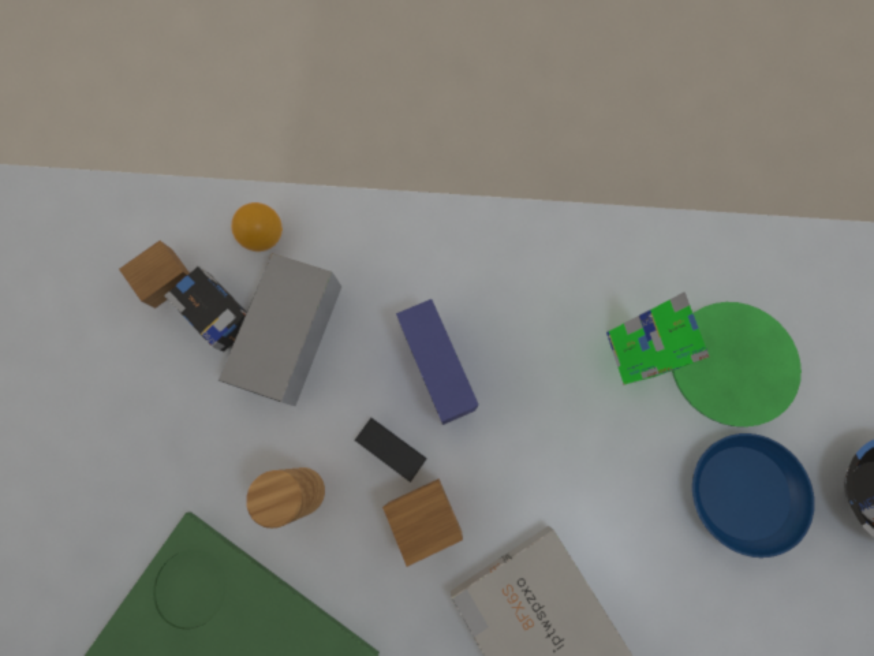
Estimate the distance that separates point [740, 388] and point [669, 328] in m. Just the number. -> 0.105
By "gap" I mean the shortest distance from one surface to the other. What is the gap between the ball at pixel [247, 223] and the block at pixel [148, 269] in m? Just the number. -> 0.049
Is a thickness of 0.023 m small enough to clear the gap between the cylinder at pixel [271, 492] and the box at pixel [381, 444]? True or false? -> true
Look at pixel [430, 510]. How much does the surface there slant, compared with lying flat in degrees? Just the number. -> 0
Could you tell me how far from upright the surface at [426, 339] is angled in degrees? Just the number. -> 90
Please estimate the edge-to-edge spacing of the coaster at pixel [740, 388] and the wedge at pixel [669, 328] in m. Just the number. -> 0.014
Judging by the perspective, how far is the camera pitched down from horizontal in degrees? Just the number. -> 77
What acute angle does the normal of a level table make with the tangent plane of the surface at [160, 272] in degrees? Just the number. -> 90
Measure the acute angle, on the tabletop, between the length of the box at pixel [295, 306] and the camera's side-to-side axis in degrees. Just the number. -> 72
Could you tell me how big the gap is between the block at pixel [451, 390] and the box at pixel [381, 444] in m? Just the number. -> 0.027
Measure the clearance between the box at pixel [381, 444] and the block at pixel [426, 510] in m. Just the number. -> 0.006
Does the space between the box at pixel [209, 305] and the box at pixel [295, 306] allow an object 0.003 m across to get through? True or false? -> true
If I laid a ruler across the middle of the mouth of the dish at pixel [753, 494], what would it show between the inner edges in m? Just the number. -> 0.083
